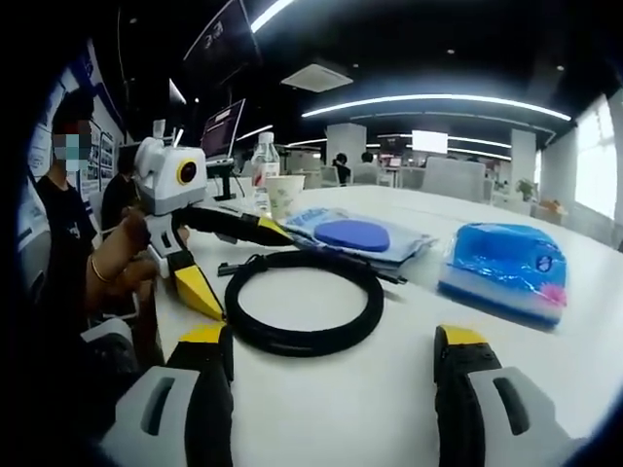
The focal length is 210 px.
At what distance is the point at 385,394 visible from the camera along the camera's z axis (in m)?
0.096

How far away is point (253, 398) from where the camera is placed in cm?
9.0

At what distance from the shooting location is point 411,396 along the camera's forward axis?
0.090 meters

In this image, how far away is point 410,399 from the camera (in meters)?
0.088
